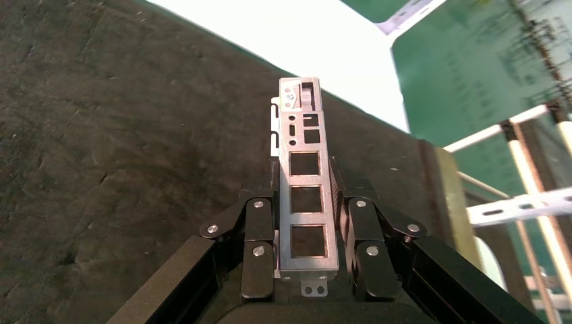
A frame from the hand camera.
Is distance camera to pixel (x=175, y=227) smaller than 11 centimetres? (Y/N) N
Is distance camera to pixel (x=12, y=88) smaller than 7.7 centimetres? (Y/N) N
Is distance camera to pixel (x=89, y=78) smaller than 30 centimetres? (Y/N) Y
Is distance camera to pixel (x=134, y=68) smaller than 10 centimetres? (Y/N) N
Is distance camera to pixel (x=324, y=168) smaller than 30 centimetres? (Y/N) Y
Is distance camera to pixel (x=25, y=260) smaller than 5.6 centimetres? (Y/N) N
